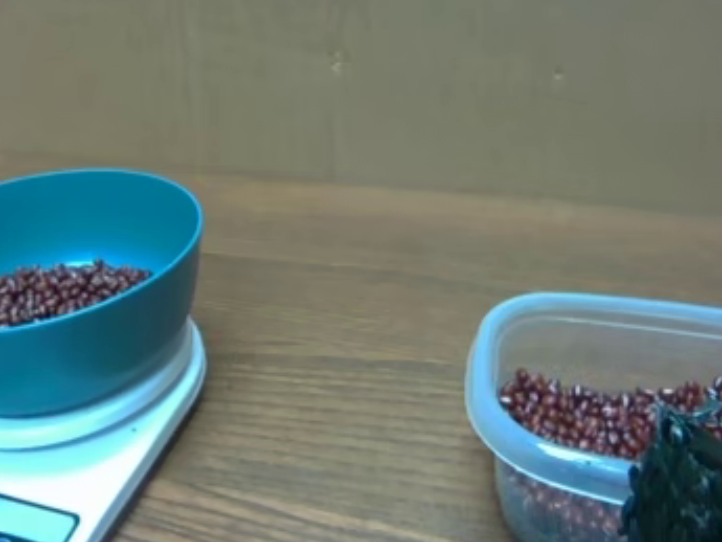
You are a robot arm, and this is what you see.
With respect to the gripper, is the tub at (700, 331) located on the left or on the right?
I'd say right.
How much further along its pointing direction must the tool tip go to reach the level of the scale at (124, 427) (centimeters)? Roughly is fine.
Estimated 18 centimeters.
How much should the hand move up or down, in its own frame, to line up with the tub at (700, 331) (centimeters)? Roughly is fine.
For the arm to point straight at the tub at (700, 331), its up/down shift in the gripper frame is 12 centimeters down.
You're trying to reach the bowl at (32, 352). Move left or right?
For the bowl at (32, 352), it's left.
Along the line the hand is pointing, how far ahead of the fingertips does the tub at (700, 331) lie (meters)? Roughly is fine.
0.19 meters in the pointing direction.
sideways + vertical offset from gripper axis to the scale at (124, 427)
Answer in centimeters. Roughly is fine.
Go 9 centimeters to the left and 16 centimeters down.
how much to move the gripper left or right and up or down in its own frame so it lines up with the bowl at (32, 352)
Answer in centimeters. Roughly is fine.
The sideways and vertical offset from the gripper's axis to the bowl at (32, 352) is 12 centimeters to the left and 10 centimeters down.
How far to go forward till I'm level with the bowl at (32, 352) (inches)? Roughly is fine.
About 6 inches along the axis.
